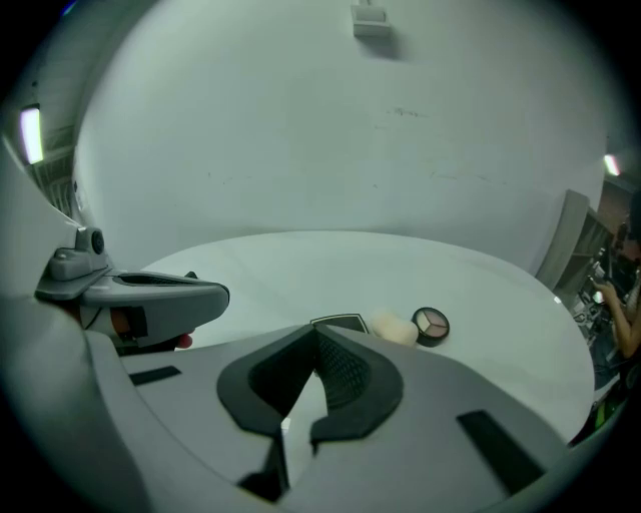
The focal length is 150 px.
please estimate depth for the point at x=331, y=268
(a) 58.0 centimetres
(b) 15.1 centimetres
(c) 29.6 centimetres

(c) 29.6 centimetres

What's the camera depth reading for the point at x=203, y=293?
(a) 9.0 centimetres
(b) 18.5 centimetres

(a) 9.0 centimetres

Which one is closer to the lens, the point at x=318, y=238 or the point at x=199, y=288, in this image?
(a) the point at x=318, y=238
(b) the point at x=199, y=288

(b) the point at x=199, y=288

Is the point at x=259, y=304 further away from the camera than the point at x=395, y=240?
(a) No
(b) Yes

(a) No

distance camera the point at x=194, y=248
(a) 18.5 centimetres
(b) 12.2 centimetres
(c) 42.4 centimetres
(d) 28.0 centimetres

(c) 42.4 centimetres

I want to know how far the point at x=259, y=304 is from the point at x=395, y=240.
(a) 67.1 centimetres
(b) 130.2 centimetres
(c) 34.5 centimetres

(c) 34.5 centimetres

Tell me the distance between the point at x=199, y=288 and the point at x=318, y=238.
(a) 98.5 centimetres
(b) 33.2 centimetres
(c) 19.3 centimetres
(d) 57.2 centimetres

(b) 33.2 centimetres

